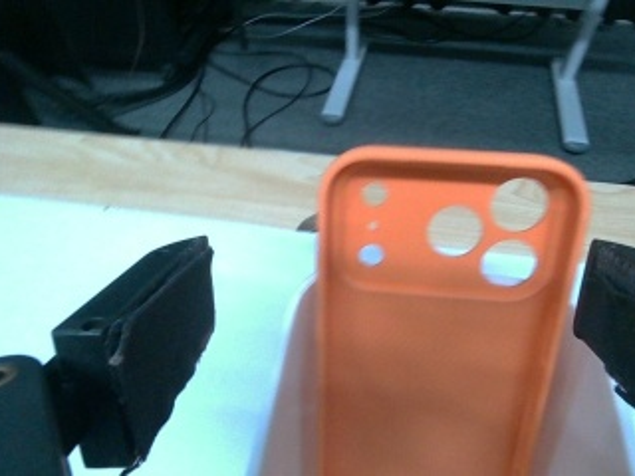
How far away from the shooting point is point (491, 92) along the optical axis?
1425 millimetres

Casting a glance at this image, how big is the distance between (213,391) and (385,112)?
1297 millimetres

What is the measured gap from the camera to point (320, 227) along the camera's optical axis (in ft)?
0.41

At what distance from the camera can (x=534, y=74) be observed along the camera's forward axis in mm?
1476

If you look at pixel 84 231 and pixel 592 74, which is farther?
pixel 592 74

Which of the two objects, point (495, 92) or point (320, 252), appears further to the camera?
point (495, 92)

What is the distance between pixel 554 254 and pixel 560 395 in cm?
5.2

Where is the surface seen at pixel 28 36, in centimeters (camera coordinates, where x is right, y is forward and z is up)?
(-77.5, 121.5, 54.4)

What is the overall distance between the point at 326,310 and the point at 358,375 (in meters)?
0.03

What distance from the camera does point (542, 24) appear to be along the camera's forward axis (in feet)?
5.53

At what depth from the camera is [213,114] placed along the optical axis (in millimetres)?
1427

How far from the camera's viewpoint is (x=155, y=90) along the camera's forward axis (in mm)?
1483

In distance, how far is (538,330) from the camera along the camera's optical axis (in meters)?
0.13

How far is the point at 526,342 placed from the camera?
0.432 feet

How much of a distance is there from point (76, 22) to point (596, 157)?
1.56m

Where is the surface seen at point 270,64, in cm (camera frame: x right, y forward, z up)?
(-16.8, 159.5, 63.8)

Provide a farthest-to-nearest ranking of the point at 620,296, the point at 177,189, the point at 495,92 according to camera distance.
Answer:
the point at 495,92 > the point at 177,189 > the point at 620,296
